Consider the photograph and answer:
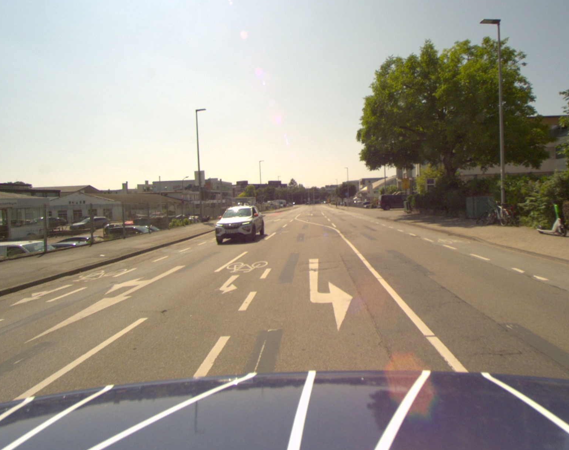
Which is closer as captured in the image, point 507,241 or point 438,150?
point 507,241

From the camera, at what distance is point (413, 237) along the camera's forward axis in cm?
1395

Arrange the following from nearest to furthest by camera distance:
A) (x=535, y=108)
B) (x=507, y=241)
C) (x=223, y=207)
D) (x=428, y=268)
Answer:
(x=428, y=268)
(x=507, y=241)
(x=535, y=108)
(x=223, y=207)

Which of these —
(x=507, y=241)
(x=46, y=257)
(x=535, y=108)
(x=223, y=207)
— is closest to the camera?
(x=507, y=241)

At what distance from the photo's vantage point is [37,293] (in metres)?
8.07

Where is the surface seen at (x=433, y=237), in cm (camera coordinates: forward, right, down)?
(1384, 637, 53)

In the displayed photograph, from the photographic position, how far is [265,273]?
8.16 metres

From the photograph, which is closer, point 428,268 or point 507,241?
point 428,268

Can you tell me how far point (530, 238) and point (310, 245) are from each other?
25.5ft

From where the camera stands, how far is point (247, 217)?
15.0 metres

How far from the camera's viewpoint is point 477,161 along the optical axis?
23616 millimetres

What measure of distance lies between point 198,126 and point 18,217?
18048 millimetres

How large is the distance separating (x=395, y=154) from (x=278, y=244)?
16.7 metres

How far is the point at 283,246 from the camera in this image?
1273cm

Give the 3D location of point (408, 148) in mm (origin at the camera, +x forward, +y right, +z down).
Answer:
(22062, 8545, -5229)

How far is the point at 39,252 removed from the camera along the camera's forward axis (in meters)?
12.2

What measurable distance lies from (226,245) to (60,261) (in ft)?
18.0

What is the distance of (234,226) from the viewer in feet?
45.3

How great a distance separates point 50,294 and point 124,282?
1409 millimetres

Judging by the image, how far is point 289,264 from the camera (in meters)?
9.16

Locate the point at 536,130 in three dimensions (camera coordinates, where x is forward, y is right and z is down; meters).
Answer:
(19.06, 15.54, -5.74)

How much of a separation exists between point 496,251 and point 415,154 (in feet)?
53.7

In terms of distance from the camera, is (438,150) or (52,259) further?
(438,150)
